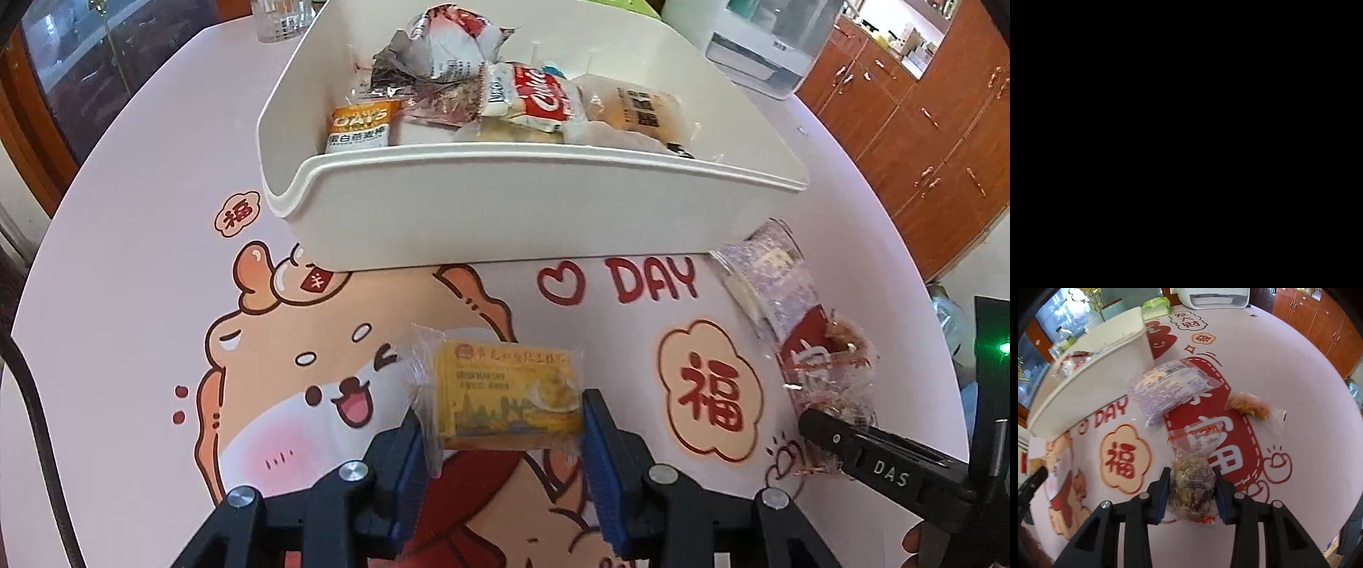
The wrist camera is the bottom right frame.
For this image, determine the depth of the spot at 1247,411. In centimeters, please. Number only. 14
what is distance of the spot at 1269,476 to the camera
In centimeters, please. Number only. 12
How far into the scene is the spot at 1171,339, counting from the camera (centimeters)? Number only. 23
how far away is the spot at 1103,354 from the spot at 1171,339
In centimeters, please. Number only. 19
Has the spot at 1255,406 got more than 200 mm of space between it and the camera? no
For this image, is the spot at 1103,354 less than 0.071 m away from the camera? no
